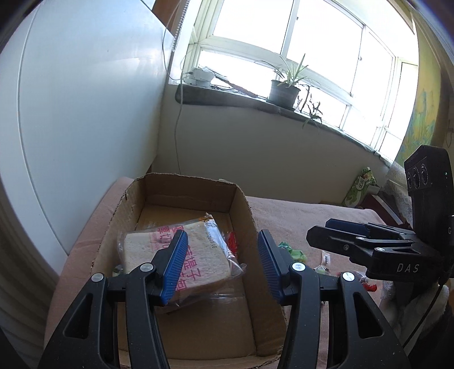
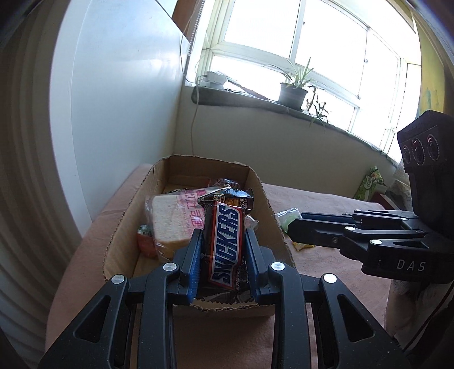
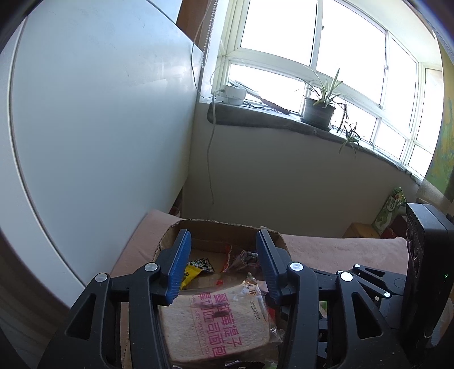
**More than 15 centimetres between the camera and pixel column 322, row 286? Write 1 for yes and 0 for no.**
0

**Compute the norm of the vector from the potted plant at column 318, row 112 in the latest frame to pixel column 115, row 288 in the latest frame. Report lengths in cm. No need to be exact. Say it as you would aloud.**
seventy-nine centimetres

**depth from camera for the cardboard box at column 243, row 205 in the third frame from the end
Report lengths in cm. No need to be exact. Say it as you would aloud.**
twenty-six centimetres

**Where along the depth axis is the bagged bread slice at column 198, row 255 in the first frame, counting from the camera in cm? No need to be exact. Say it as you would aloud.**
sixteen centimetres

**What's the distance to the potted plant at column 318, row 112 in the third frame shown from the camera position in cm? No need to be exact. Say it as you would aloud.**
sixty centimetres

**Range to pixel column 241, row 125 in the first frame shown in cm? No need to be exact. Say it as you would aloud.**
sixty-eight centimetres

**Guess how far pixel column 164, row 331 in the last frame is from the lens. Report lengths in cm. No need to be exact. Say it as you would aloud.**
twelve centimetres

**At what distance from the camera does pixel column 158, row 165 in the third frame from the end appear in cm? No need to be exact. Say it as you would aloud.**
seventy-five centimetres

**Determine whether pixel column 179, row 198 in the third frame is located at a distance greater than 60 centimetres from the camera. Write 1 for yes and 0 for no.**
1

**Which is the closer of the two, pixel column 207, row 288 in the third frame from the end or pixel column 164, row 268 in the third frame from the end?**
pixel column 164, row 268 in the third frame from the end

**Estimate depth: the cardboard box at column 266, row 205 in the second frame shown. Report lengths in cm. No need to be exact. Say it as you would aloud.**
twenty-three centimetres

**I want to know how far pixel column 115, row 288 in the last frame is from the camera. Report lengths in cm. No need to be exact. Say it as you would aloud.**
six centimetres

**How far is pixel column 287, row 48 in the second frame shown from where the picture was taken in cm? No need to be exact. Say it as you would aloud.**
one hundred nine centimetres

